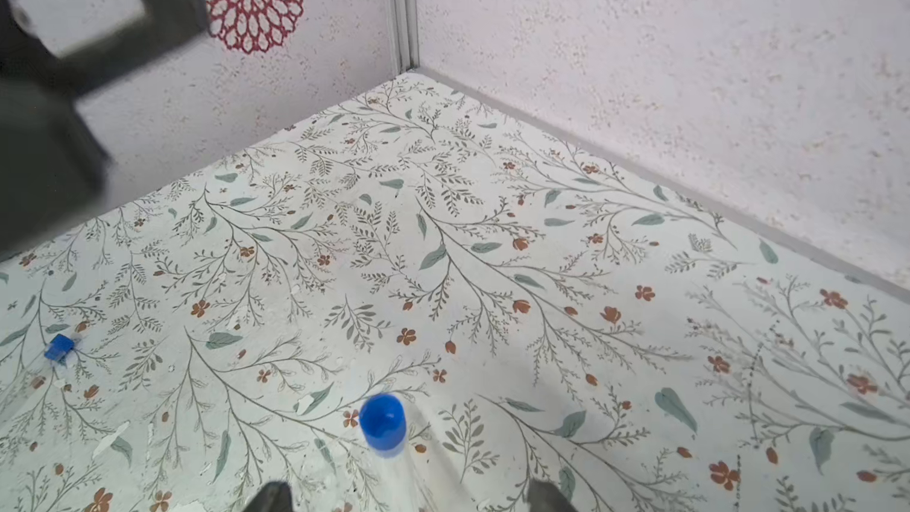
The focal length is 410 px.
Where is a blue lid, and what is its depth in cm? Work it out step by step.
Location: (383, 415)
Edge pixels: (361, 428), (405, 417)
Size in pixels = sqrt((405 - 361)^2 + (428 - 417)^2) = 45 px
Actual size ≈ 1.5 cm
Distance = focal length * actual size / size in pixels = 410 * 1.5 / 45 = 13.7 cm
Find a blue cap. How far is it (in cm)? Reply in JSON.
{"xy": [61, 345], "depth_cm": 36.7}
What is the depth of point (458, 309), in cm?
36.6
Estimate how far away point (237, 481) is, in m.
0.288
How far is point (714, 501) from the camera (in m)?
0.254
